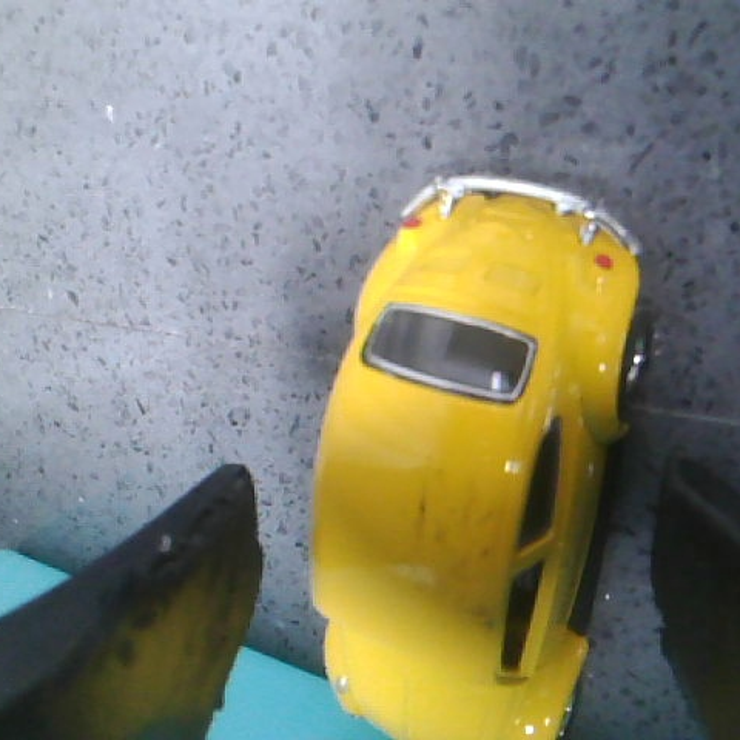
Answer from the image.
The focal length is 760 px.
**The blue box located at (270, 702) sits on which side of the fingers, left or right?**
left

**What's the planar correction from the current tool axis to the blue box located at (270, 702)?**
3.7 centimeters to the left and 5.9 centimeters down.

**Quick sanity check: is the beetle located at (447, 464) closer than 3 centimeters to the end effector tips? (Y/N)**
Y.

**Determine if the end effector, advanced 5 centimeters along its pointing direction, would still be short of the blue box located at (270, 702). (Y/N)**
N.

